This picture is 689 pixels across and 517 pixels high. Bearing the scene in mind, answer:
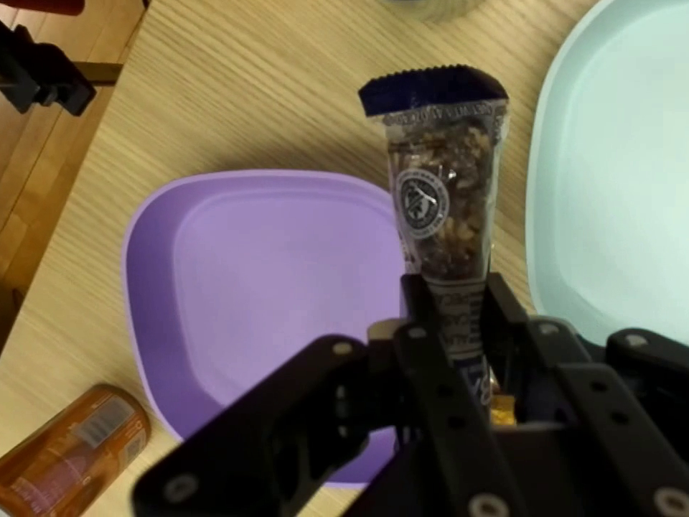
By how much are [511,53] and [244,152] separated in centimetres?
14.5

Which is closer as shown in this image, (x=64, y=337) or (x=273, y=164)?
(x=273, y=164)

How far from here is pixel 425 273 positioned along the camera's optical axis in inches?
6.28

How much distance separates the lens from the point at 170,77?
284 millimetres

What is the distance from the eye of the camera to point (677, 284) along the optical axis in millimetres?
248

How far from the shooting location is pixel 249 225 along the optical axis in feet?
0.975

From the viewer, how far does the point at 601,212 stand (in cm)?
24.6

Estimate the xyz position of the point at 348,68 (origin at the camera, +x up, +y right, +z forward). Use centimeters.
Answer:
(9.4, 0.2, 25.8)

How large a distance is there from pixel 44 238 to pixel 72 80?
44.33 inches

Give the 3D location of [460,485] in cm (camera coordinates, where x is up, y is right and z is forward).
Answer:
(-3.1, 1.6, 7.2)

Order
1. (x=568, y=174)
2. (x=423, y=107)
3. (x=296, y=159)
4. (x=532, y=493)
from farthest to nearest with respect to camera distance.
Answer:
(x=296, y=159), (x=568, y=174), (x=423, y=107), (x=532, y=493)

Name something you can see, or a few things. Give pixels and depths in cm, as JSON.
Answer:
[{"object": "snack bar", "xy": [446, 190], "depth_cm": 14.9}, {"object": "purple tray", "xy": [288, 273], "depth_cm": 30.1}, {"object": "pale blue tray", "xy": [669, 172], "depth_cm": 23.4}]

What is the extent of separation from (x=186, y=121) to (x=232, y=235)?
6.7 cm

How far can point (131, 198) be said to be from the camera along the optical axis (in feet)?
1.033

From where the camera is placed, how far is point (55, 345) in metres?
0.369

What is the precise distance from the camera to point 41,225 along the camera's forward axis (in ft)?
4.198

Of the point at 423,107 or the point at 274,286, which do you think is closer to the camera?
the point at 423,107

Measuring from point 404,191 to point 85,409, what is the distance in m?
0.285
